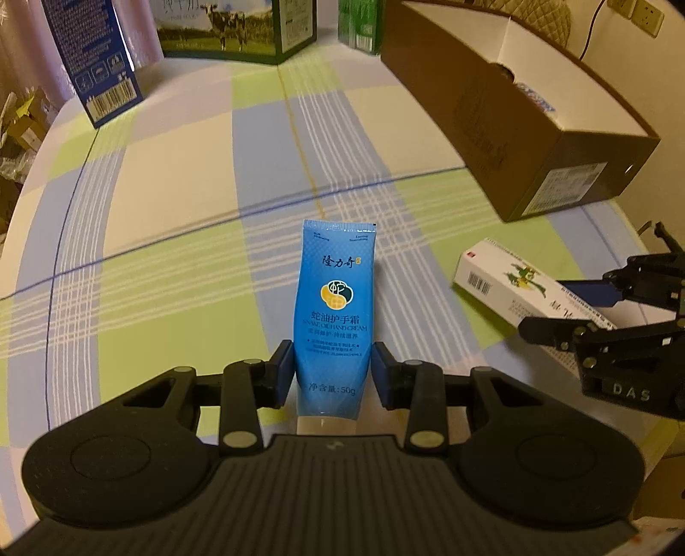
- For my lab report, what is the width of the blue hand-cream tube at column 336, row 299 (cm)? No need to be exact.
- Approximately 4 centimetres
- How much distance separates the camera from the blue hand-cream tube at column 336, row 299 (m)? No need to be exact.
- Approximately 0.17 metres
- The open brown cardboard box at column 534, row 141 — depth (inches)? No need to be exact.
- Approximately 8 inches
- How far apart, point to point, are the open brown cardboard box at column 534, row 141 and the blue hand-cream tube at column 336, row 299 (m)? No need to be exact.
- Approximately 0.20 metres
